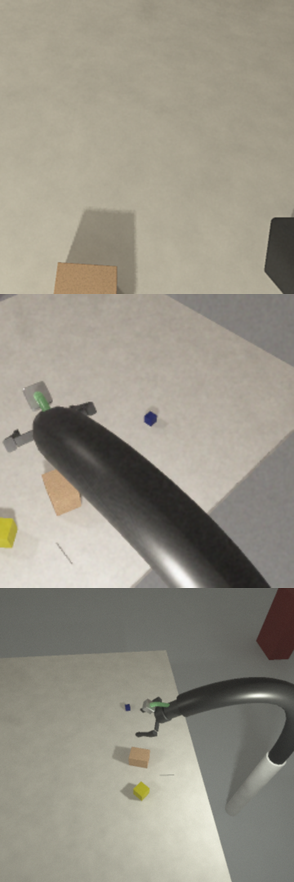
Q1. Is the camera closer to pixel (219, 125) than to pixel (59, 206)? Return a boolean.
A1. False

Q2. Is the camera closer to pixel (103, 282) than to pixel (134, 69)? Return a boolean.
A2. True

Q3. Is the camera closer to pixel (53, 264) than to pixel (183, 200)? Return a boolean.
A3. True

Q4. Depth of pixel (185, 180) from the viewer? No need to be exact. Spell it out.
A4. Four hundred thirty-eight millimetres

Q5. What's the spatial distance between pixel (185, 180) and pixel (53, 264)? No need to be exact. Spell it out.
A5. Two hundred twenty-seven millimetres

Q6. Work out how far pixel (59, 206) is from pixel (134, 69). No need to be exact. Spell it out.
A6. Three hundred thirty-two millimetres

